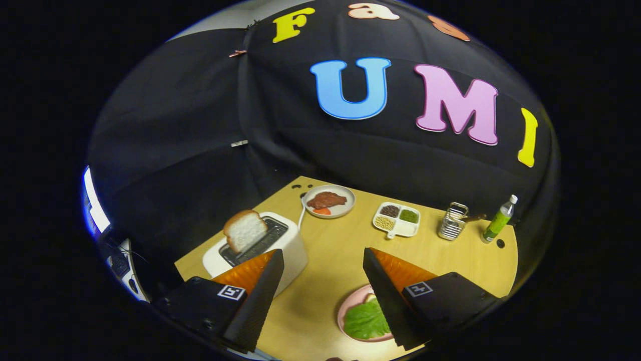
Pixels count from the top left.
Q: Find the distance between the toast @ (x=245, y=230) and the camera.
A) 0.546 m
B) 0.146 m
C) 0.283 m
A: C
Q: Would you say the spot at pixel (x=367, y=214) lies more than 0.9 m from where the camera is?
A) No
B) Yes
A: A
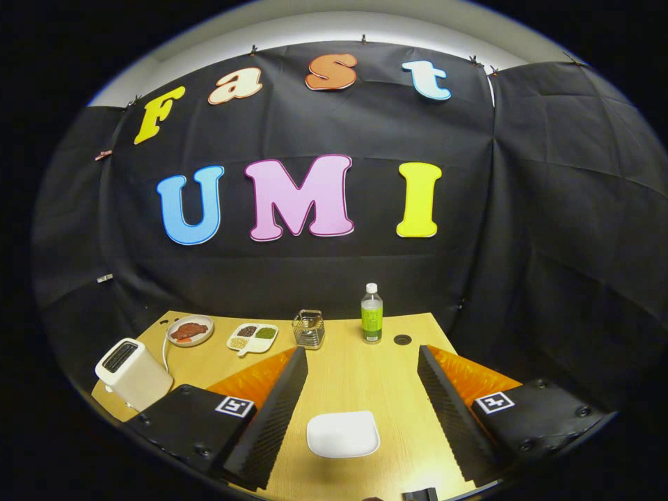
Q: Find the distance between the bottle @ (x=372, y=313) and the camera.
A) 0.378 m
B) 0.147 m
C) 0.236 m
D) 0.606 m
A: D
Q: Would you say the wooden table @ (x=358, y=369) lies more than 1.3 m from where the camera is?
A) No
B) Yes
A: A
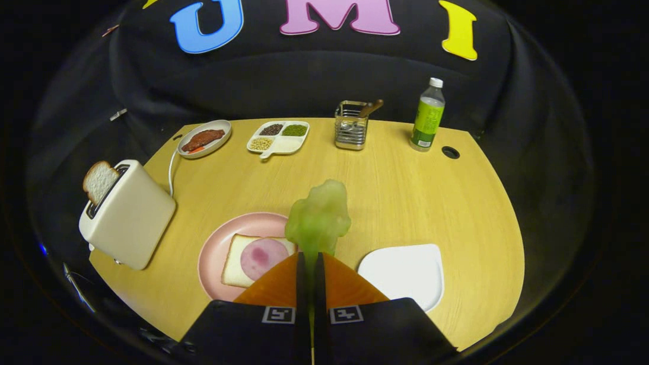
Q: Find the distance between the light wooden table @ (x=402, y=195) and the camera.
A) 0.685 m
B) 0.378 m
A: B
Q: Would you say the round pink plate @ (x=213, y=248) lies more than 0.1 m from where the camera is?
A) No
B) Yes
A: B
